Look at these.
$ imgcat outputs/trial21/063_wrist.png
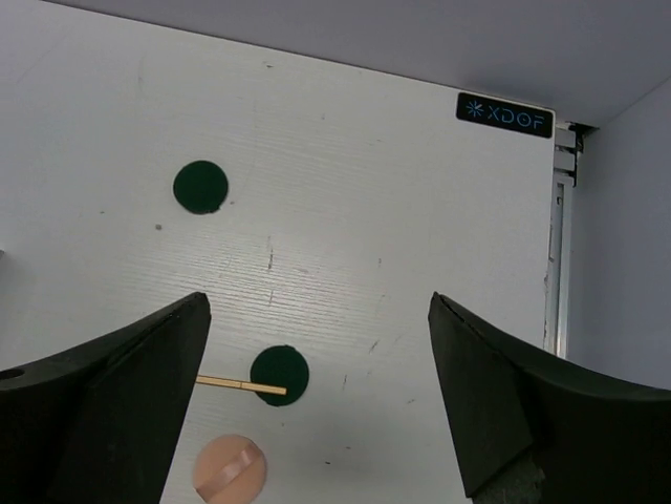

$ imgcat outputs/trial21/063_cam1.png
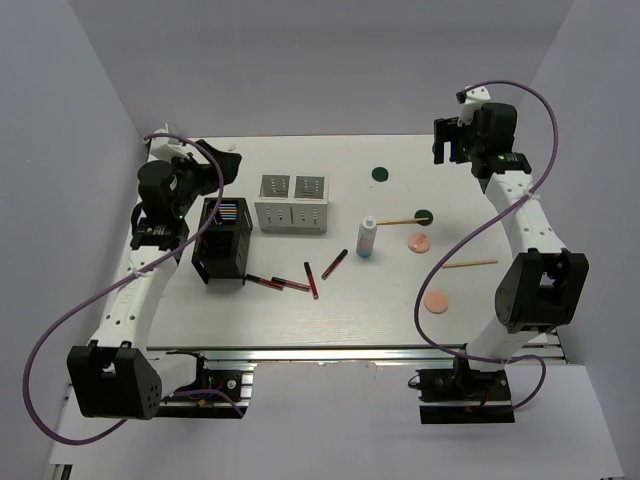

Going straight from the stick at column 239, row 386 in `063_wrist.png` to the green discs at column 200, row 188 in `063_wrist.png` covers 192 mm.
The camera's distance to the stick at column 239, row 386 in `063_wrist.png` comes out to 363 mm.
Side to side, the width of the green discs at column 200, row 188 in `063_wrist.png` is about 53 mm.
